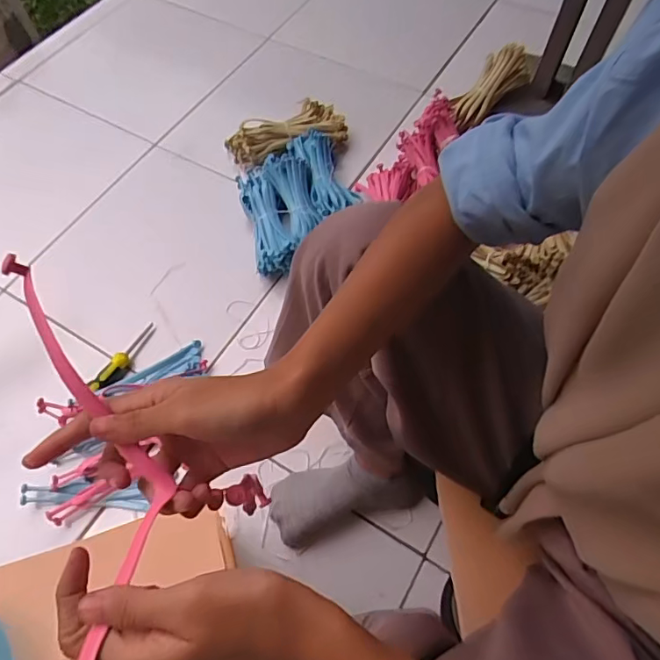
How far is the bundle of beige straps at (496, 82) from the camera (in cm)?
94.1
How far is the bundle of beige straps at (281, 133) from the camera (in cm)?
96.0
